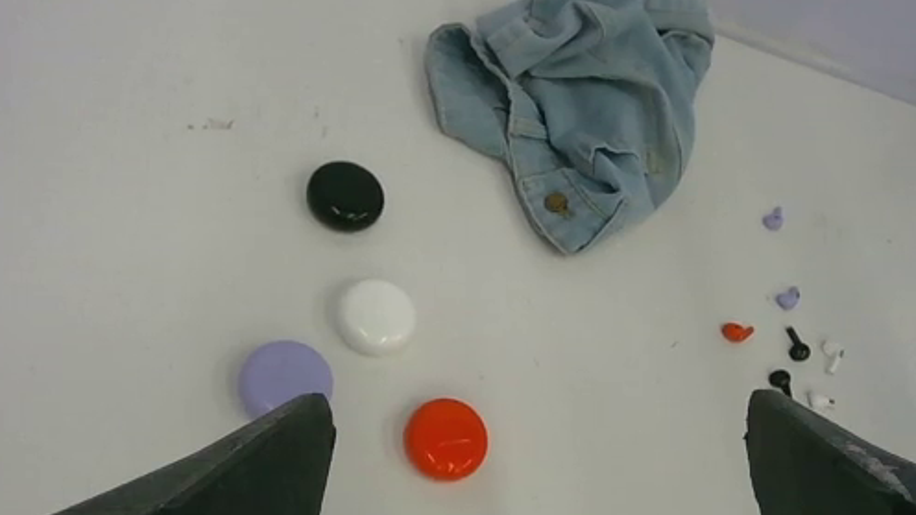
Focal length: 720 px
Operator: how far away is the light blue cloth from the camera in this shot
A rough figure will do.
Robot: That's 59 cm.
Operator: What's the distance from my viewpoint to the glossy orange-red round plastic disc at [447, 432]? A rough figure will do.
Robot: Roughly 41 cm.
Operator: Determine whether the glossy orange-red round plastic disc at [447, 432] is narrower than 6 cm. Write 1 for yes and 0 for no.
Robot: 1
